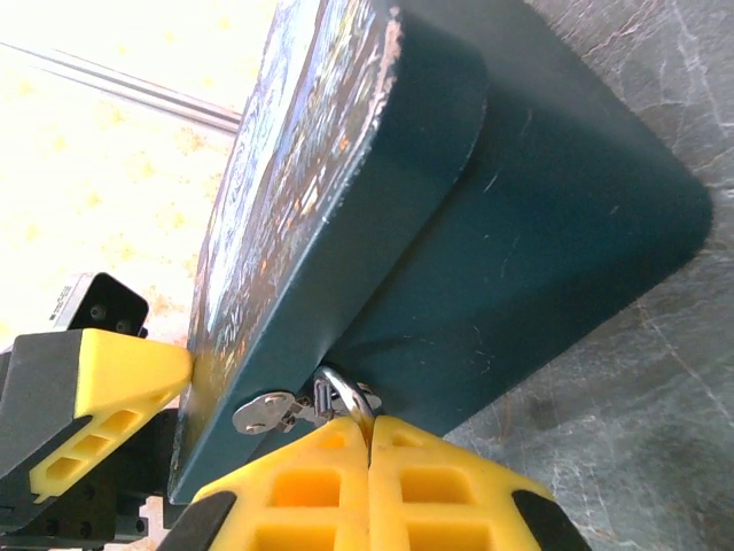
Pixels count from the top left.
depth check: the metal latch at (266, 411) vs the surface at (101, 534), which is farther surface at (101, 534)
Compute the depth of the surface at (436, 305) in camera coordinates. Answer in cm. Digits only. 8.6
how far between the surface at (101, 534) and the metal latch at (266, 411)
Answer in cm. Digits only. 15.2
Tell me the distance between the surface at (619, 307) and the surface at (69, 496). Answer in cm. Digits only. 21.6
